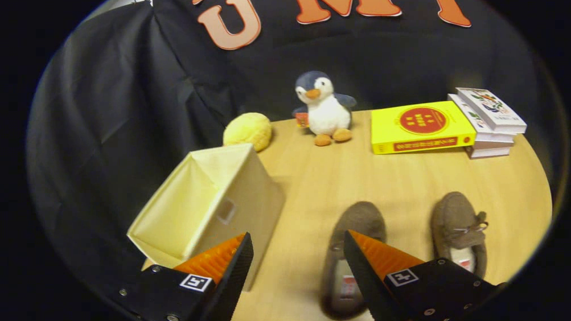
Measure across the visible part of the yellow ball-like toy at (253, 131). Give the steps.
Actual size ~ 15.1 cm
Edge pixels: (226, 126), (272, 135)
Size in the image = sqrt((272 - 226)**2 + (135 - 126)**2) = 47 px
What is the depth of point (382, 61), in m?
0.508
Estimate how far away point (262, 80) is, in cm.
75.5
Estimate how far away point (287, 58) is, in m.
0.631
